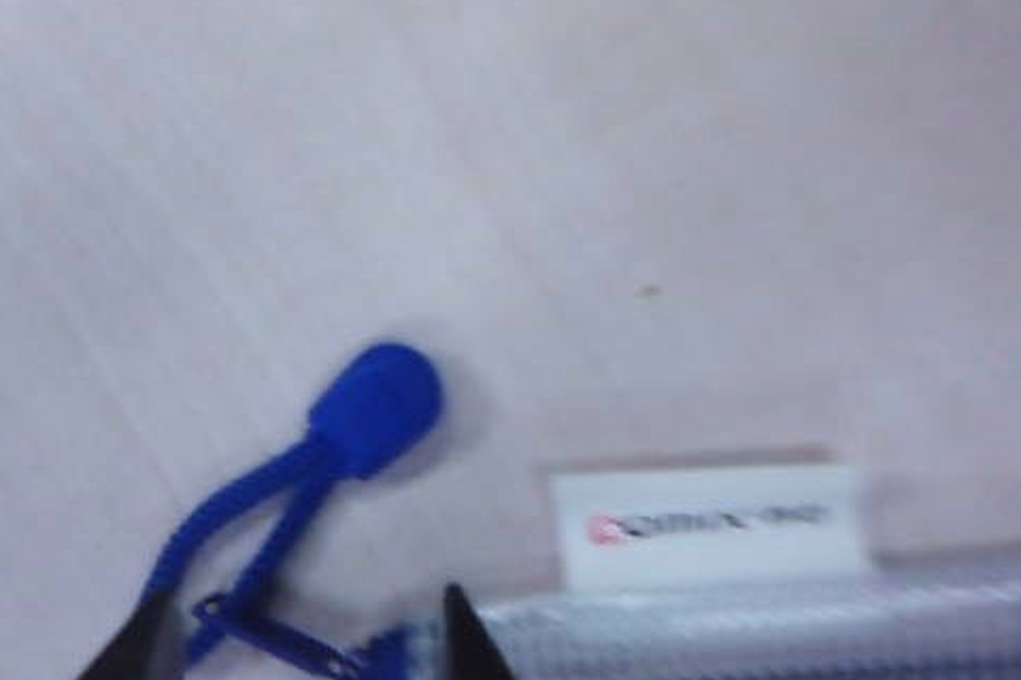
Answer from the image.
I'm curious how wide the white label near (713, 521) is. Answer in a sentence.

Measured across, the white label near (713, 521) comes to 1.6 centimetres.

What would the white label near (713, 521) measure tip to tip? Answer in a sentence.

The true length of the white label near (713, 521), not its pixel size, is 4.1 centimetres.

